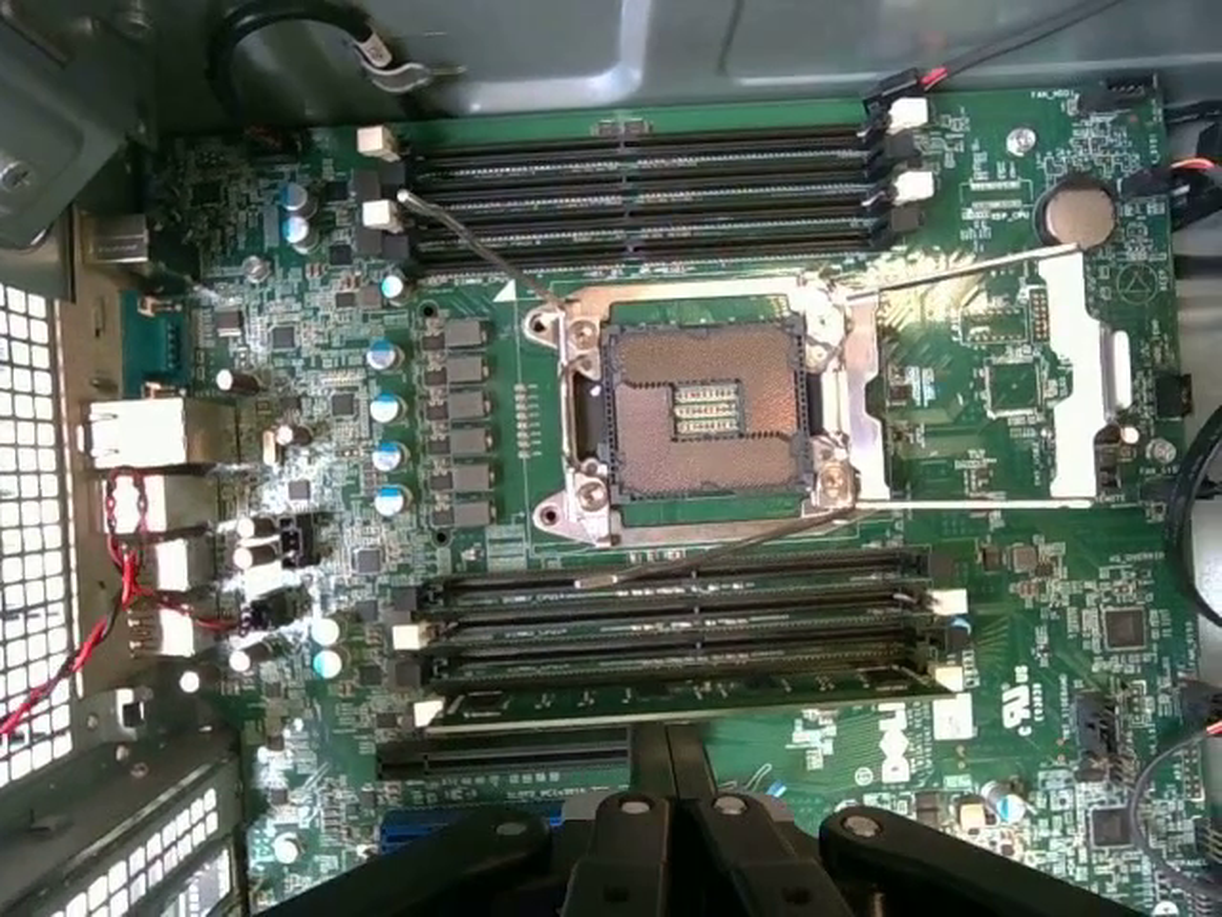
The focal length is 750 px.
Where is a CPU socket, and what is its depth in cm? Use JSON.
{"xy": [749, 405], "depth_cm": 22.0}
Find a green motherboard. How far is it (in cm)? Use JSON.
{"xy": [1079, 619], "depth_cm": 22.2}
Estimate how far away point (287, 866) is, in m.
0.220
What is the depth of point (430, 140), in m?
0.221
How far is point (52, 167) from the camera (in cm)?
15.9
